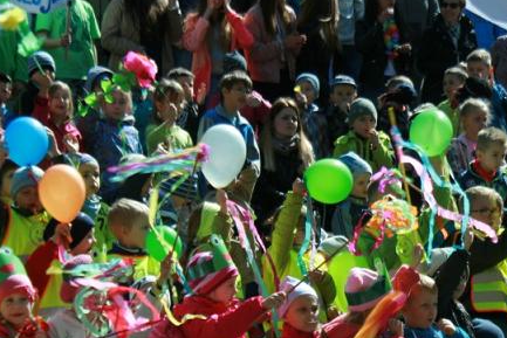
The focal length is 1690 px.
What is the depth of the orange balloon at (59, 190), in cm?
826.6
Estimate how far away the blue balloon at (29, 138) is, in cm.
947.7
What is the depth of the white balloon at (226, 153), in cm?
847.7
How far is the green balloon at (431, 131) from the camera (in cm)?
953.1
